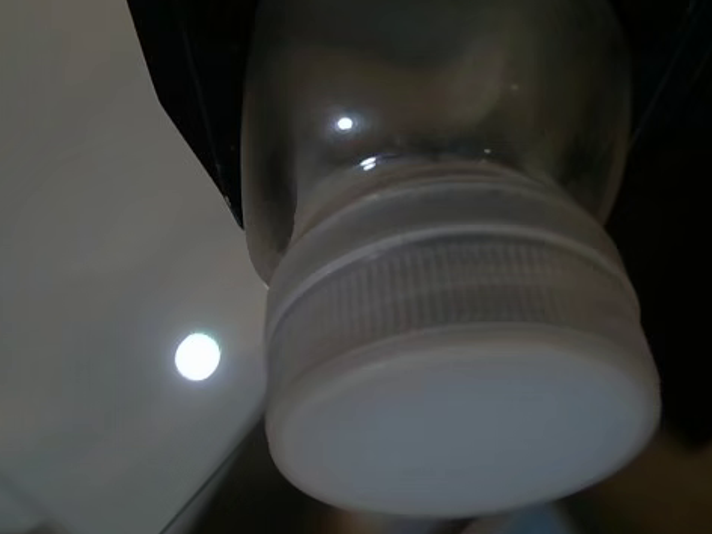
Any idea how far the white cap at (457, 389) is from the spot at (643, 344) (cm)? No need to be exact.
2 centimetres
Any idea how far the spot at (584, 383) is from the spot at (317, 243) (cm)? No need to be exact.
3 centimetres
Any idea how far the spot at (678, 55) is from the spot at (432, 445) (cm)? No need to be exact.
5 centimetres
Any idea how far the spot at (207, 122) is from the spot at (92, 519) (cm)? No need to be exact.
93 centimetres
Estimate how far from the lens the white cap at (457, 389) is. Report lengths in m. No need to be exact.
0.06 metres
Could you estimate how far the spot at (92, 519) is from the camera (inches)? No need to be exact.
33 inches
